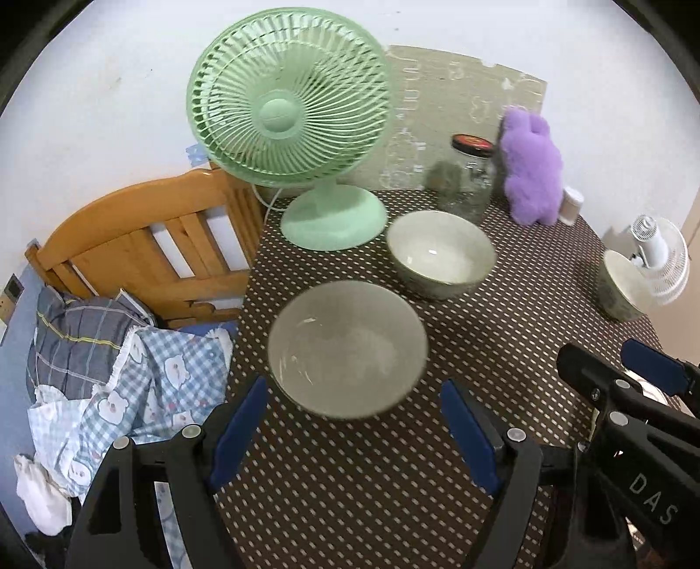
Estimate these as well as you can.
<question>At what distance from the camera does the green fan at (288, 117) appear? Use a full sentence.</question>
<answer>Relative to the camera, the green fan at (288, 117) sits at a depth of 19.2 centimetres.</answer>
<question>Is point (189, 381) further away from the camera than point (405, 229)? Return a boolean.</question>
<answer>True</answer>
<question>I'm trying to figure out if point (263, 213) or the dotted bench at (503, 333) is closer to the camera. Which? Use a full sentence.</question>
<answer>Between point (263, 213) and the dotted bench at (503, 333), the one closer to the camera is the dotted bench at (503, 333).</answer>
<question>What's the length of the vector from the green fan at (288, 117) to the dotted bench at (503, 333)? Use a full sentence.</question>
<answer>The green fan at (288, 117) and the dotted bench at (503, 333) are 32.2 centimetres apart.</answer>
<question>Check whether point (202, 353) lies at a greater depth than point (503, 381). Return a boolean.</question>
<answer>True</answer>
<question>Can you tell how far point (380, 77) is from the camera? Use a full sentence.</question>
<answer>The estimated depth of point (380, 77) from the camera is 17.8 centimetres.</answer>
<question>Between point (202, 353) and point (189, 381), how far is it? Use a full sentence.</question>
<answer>The segment joining point (189, 381) and point (202, 353) has a length of 7.7 centimetres.</answer>
